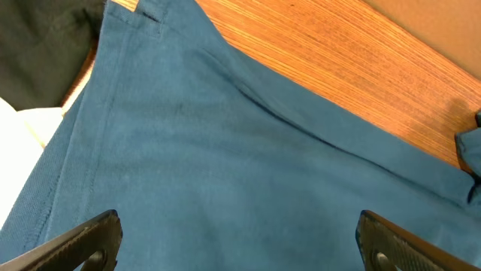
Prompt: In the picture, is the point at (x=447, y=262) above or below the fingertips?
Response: below

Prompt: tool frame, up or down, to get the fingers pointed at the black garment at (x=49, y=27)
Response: up

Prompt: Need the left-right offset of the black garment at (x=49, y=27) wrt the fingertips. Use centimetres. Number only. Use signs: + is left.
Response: +14.1

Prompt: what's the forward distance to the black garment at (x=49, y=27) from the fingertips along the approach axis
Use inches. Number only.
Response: 4.9

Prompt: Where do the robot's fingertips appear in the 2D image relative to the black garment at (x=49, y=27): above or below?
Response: below

